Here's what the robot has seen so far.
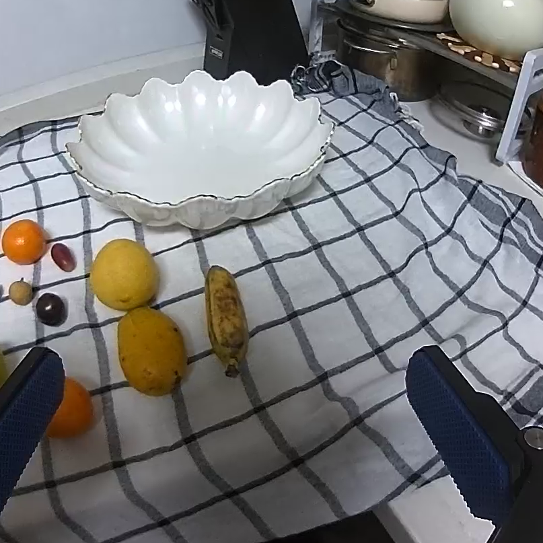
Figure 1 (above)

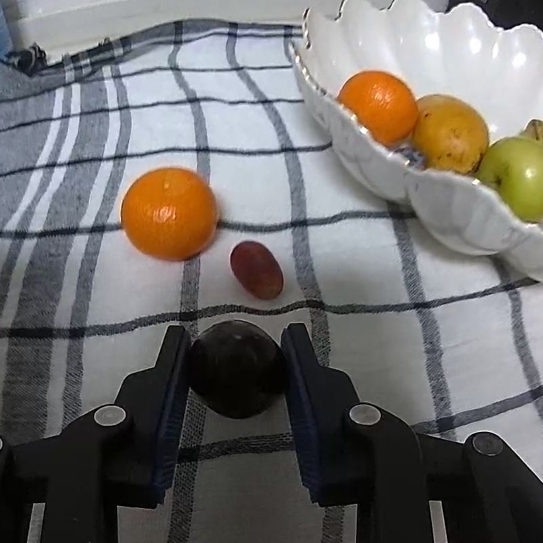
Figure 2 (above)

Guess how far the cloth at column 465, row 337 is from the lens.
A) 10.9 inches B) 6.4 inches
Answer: B
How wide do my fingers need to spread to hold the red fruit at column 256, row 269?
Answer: 0.8 inches
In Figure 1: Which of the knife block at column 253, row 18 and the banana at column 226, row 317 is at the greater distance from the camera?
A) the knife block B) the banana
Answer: A
